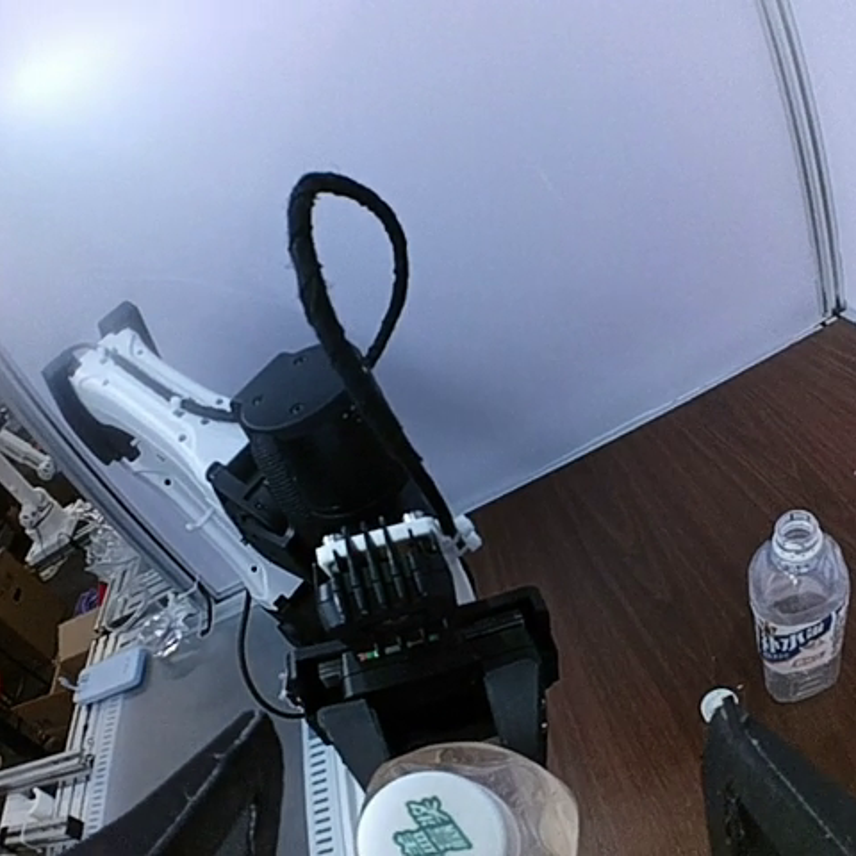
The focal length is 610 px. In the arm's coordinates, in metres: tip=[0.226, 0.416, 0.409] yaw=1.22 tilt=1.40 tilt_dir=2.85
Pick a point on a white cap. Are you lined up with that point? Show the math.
White cap: pixel (441, 810)
Going straight down, the gripper lands at: (554, 810)
Gap right in the picture ~ -0.016 m
Gap up in the picture ~ -0.005 m
Picture right, in the arm's axes = (cos(yaw), sin(yaw)) = (cos(1.22), sin(1.22)) = (0.344, 0.939)
Picture up, in the arm's axes = (-sin(yaw), cos(yaw)) = (-0.939, 0.344)
Move = gap right * picture right + gap up * picture up = -0.016 * (0.344, 0.939) + (-0.005) * (-0.939, 0.344) = (-0.001, -0.017) m
New position = tip + move = (0.226, 0.416) + (-0.001, -0.017) = (0.225, 0.399) m
Length of the move = sqrt((-0.001)**2 + (-0.017)**2) = 0.017 m
Lined up (within 0.02 m)? 0.017 < 0.02, so yes
